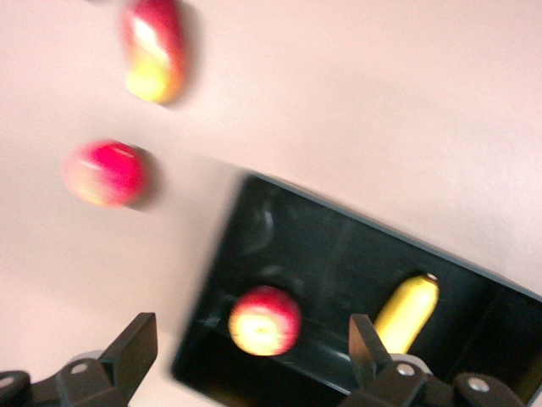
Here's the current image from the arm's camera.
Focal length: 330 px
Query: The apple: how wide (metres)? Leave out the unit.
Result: 0.080
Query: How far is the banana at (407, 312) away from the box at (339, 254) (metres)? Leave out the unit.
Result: 0.096
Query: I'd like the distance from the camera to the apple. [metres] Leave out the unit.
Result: 0.355
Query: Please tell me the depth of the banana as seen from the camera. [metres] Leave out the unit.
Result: 0.352
